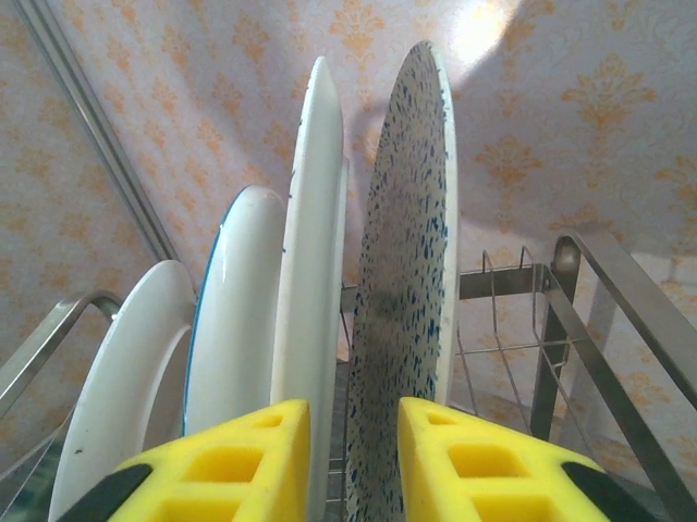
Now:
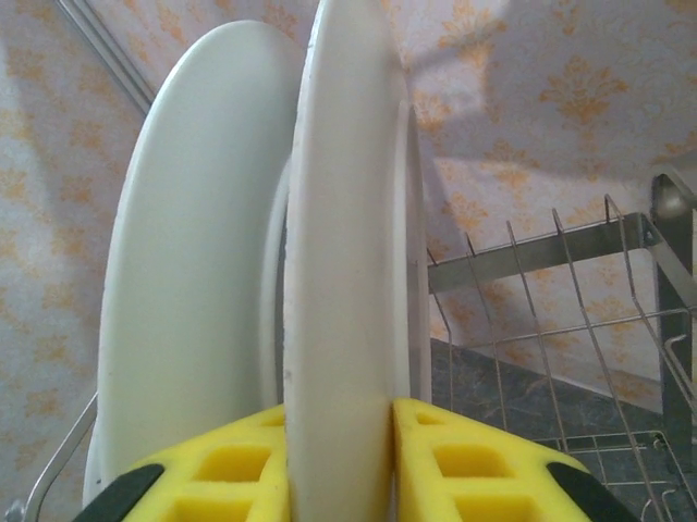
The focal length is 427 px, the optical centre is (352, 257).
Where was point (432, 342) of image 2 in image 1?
[337, 361]
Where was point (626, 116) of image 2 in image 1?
[537, 187]
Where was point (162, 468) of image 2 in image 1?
on the gripper
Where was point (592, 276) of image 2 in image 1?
[489, 312]
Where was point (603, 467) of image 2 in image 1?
hidden
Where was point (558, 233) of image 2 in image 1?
[482, 271]
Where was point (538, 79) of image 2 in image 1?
[477, 144]
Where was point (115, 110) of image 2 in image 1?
[26, 70]
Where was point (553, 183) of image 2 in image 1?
[472, 230]
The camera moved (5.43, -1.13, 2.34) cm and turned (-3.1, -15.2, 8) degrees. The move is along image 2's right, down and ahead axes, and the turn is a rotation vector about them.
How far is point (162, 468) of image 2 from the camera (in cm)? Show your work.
Match in image 1: it moves with the camera, so can't triangulate
Depth ~ 6.3 cm
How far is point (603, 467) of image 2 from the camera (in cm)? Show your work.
Match in image 1: hidden, so can't triangulate
Depth ~ 44.8 cm
